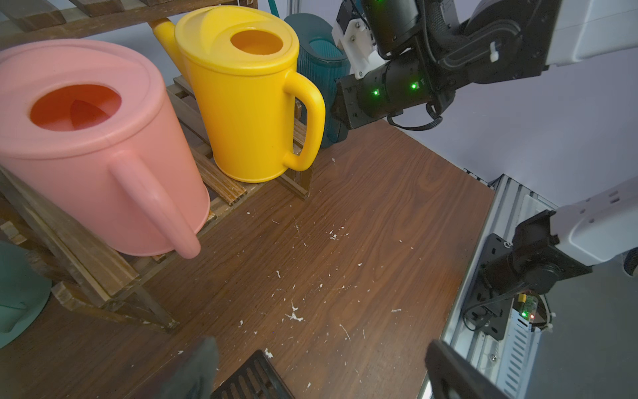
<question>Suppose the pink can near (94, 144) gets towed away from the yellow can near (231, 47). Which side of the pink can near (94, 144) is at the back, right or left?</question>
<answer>right</answer>
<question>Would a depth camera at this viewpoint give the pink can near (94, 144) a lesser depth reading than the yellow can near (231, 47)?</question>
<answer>yes</answer>
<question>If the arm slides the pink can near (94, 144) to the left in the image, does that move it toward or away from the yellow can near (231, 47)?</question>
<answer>away from</answer>
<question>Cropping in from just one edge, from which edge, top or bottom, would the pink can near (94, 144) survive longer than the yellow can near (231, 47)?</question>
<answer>top</answer>
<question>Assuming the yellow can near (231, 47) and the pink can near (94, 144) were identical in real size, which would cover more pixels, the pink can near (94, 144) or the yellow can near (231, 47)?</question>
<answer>the pink can</answer>
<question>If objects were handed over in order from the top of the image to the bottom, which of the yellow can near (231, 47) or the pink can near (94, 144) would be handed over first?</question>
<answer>the yellow can</answer>
